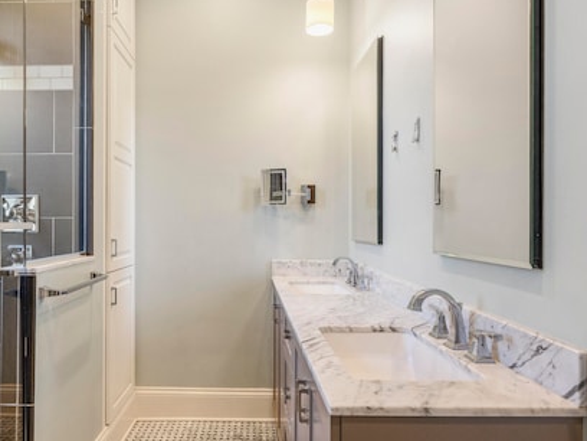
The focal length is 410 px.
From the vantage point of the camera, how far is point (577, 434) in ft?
2.89

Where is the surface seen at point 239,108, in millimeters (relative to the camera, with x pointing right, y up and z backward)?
(-368, 735, -2729)

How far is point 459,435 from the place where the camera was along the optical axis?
85 centimetres

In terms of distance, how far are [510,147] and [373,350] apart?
76cm

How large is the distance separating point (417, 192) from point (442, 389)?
98cm

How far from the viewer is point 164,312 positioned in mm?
2640

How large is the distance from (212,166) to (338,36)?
1.19m

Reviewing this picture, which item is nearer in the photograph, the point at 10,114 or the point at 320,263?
the point at 10,114

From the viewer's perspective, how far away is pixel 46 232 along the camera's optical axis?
1.77 m

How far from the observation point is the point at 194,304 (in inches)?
105

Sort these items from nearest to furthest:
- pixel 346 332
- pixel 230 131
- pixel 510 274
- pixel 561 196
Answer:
pixel 561 196
pixel 510 274
pixel 346 332
pixel 230 131

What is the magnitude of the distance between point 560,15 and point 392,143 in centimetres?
107

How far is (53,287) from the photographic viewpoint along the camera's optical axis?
4.97 feet

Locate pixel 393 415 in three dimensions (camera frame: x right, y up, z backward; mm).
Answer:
(191, -383, -836)

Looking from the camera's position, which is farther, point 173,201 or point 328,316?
point 173,201

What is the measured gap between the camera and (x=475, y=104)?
1312mm

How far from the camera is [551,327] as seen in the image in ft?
3.30

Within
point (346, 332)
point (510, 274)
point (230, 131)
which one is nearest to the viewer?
point (510, 274)

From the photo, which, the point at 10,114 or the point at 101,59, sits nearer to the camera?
the point at 10,114

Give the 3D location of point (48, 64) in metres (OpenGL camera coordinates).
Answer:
(-1.20, 0.77, -1.91)

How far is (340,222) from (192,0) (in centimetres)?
176

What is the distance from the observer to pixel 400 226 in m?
1.96

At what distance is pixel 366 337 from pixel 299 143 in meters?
1.61
